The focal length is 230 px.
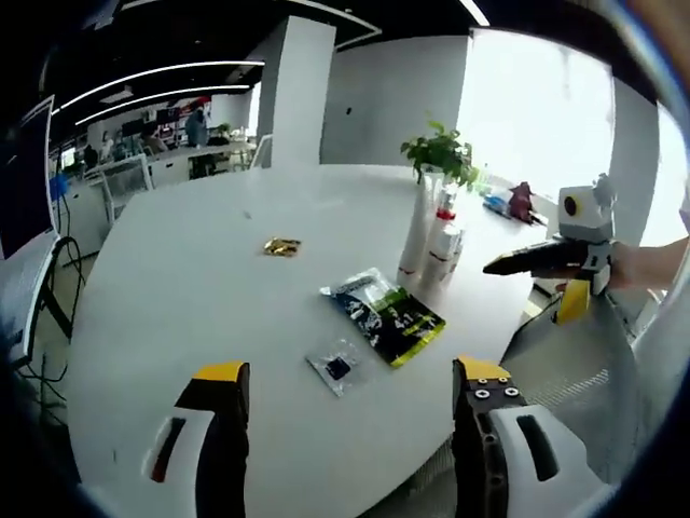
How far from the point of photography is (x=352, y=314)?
299 millimetres

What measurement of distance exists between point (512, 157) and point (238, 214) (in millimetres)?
2475

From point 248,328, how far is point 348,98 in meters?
3.693

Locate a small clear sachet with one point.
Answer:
(337, 367)

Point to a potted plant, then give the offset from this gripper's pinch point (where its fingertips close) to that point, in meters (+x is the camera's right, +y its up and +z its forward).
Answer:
(440, 153), offset (0.417, 0.527, 0.784)

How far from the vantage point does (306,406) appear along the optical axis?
188 millimetres

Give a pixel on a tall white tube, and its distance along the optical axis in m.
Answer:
[414,233], 0.317 m

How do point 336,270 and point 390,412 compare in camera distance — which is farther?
point 336,270

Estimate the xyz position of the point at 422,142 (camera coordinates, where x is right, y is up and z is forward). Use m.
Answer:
(0.348, 0.552, 0.959)

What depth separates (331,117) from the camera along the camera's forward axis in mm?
3244

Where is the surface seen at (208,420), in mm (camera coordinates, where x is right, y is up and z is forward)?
(-48, -55, 51)

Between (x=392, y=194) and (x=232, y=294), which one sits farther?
(x=392, y=194)

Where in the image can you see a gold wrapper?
(283, 247)

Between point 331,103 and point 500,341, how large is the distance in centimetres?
398.6

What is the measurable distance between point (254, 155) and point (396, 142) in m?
1.882

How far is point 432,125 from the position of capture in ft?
3.137

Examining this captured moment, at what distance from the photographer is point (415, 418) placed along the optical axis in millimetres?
185

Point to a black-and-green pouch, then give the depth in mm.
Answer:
(385, 314), 306 mm

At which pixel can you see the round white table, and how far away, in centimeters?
(183, 281), 30.6 centimeters

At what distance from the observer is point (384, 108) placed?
2.600 m

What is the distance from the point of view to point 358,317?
0.296 m

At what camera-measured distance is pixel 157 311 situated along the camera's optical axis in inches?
9.51

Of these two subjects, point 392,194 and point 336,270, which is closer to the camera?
point 336,270
